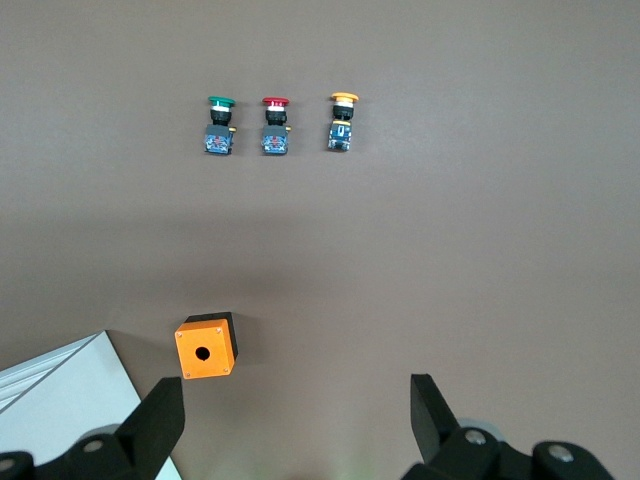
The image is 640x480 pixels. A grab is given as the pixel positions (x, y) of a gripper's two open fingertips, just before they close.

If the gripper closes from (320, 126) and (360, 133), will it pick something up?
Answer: Yes

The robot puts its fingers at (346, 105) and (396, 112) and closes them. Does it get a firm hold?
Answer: No

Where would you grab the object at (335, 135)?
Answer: [[325, 121], [357, 125]]

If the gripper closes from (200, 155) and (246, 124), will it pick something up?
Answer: Yes

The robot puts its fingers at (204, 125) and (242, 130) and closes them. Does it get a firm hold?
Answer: Yes

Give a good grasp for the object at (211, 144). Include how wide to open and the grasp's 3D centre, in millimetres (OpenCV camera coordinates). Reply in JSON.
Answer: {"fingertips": [[204, 123], [243, 130]], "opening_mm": 57, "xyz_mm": [-144, -167, 563]}

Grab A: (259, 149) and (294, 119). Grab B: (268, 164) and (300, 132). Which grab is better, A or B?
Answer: A

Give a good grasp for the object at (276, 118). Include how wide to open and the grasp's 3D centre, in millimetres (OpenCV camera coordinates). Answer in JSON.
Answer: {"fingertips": [[258, 125], [297, 129]], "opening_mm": 57, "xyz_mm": [-64, -167, 565]}

